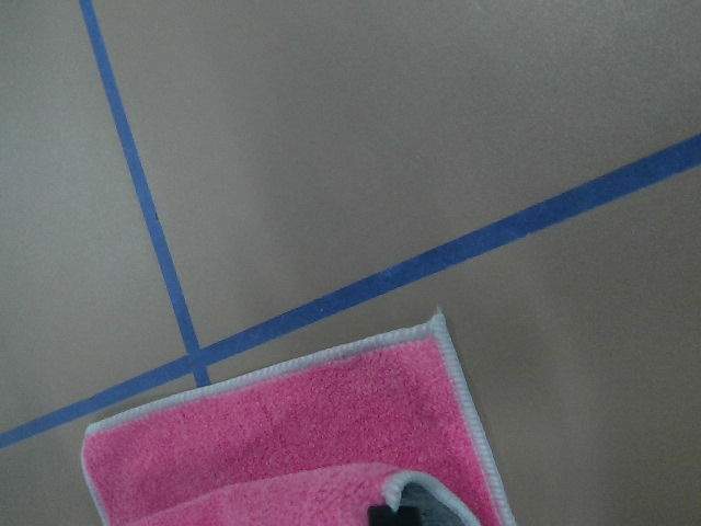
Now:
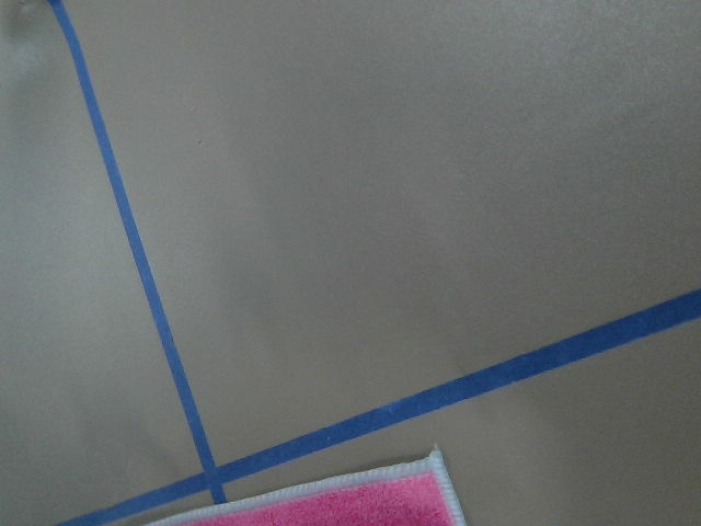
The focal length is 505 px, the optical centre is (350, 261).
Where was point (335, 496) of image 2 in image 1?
[327, 370]
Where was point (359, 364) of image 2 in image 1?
[358, 226]
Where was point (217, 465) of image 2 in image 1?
[201, 346]
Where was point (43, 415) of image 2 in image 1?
[20, 307]
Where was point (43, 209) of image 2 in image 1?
[21, 88]
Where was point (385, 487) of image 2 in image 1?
[381, 356]
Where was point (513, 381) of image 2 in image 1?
[528, 233]
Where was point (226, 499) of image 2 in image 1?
[210, 381]
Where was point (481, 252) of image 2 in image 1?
[498, 91]
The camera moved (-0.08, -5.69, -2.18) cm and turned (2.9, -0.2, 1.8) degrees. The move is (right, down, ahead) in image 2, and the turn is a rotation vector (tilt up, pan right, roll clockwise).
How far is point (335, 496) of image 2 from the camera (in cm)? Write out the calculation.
In image 1: (327, 370)
Lens distortion: small
Corrected for the turn = (327, 370) rotated by (-2.9, 0.2, -1.8) degrees = (332, 398)
Shift in y = 398 − 496 = -98 px
Pixels from centre = 398 − 261 = 137 px
Depth = (focal length × move down − pixels from centre × move ahead) / shift = (505 × (-5.69) − 137 × (-2.18)) / (-98) = (-2873.45 − (-298.66)) / (-98) = -2574.79 / (-98) = 26.3 cm
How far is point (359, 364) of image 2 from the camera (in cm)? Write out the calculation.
In image 1: (358, 226)
Lens distortion: small
Corrected for the turn = (358, 226) rotated by (-2.9, 0.2, -1.8) degrees = (359, 251)
Shift in y = 251 − 364 = -113 px
Pixels from centre = 251 − 261 = -10 px
Depth = (focal length × move down − pixels from centre × move ahead) / shift = (505 × (-5.69) − (-10) × (-2.18)) / (-113) = (-2873.45 − 21.8) / (-113) = -2895.25 / (-113) = 25.6 cm
